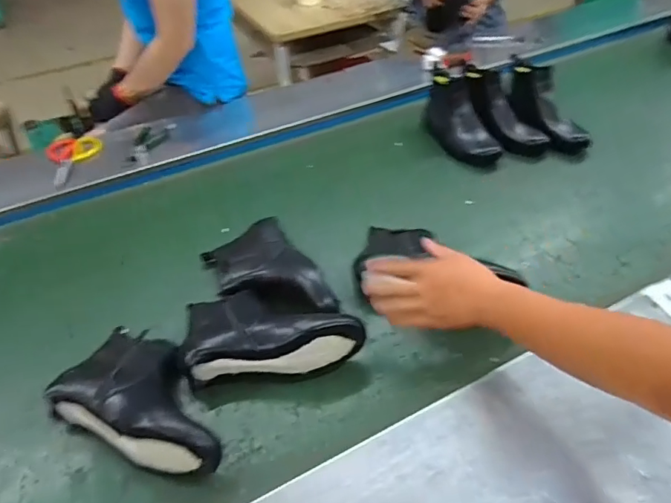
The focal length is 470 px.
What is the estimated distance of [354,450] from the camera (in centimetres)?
54.8

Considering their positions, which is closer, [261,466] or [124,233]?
[261,466]

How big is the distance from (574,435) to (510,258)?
0.319 metres

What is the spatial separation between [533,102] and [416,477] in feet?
3.007

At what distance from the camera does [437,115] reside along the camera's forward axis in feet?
3.640

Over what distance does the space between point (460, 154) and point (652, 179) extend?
39.3 centimetres

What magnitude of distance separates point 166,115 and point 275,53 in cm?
77.3

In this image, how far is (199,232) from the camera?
3.149 ft

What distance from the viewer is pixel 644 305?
67.6cm

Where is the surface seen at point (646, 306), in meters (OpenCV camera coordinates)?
(0.436, 0.077, 0.673)

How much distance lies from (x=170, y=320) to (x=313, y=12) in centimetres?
135.9

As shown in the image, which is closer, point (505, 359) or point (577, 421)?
point (577, 421)

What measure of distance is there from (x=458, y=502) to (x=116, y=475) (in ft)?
1.357

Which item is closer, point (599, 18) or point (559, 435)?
point (559, 435)

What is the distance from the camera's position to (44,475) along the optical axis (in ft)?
1.905

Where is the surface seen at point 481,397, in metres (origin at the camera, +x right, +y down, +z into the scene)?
(0.188, 0.189, 0.618)

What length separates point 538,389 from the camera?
620 millimetres

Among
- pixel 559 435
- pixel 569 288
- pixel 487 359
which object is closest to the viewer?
pixel 559 435

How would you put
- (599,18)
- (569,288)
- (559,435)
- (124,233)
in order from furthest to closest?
1. (599,18)
2. (124,233)
3. (569,288)
4. (559,435)

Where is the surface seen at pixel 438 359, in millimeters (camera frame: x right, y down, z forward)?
(144, 153, 671)

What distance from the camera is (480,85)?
1.097 m

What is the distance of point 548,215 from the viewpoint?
2.943 ft

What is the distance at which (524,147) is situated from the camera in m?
1.091
